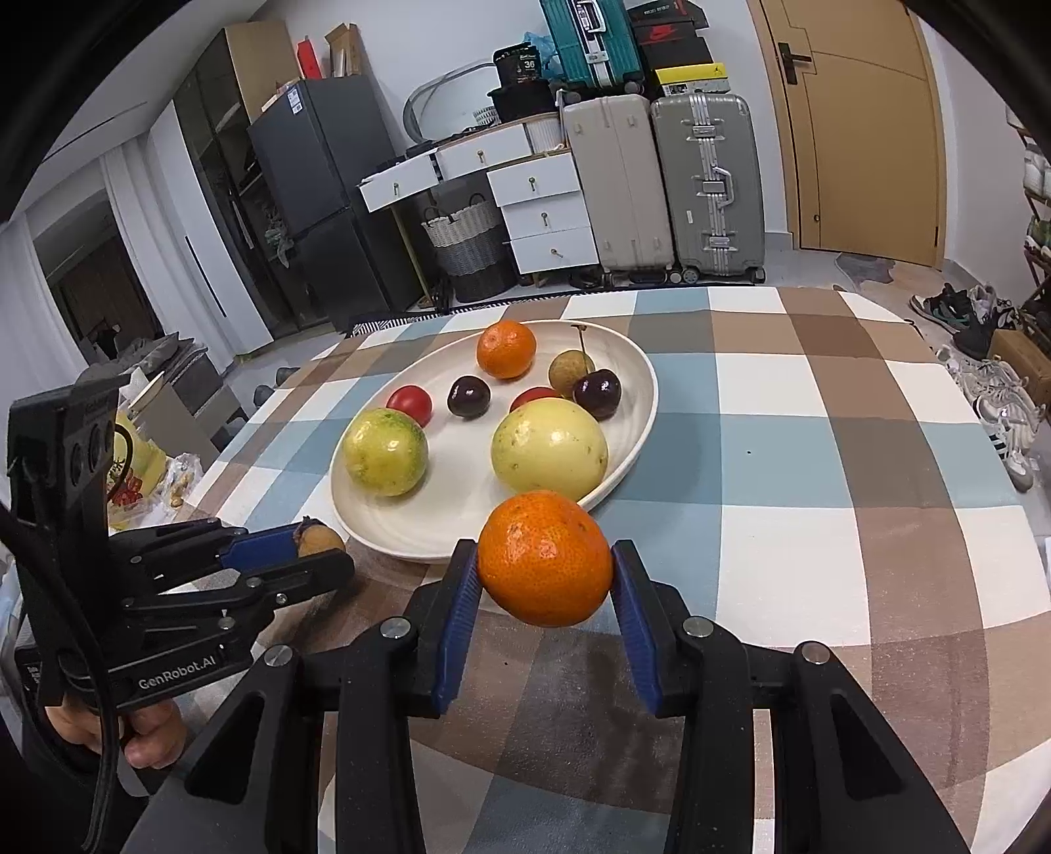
In the robot's view, is the orange near 545,561 wider than 100 mm? (yes/no)
No.
From where the camera sits, is the orange near 545,561 closer or farther than the plate near 418,526?
Closer.
